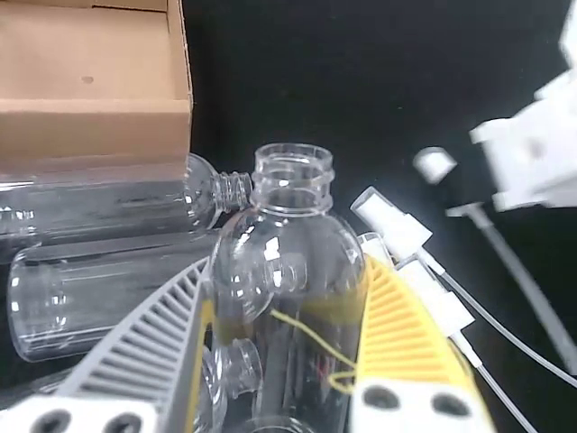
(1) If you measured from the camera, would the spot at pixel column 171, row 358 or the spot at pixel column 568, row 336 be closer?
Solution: the spot at pixel column 171, row 358
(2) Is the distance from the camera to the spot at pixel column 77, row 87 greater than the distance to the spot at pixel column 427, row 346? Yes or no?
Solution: yes
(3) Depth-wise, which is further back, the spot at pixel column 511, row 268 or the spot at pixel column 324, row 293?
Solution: the spot at pixel column 511, row 268
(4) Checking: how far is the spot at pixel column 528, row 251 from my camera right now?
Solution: about 25.1 cm
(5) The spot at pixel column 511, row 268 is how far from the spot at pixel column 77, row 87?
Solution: about 27.5 cm
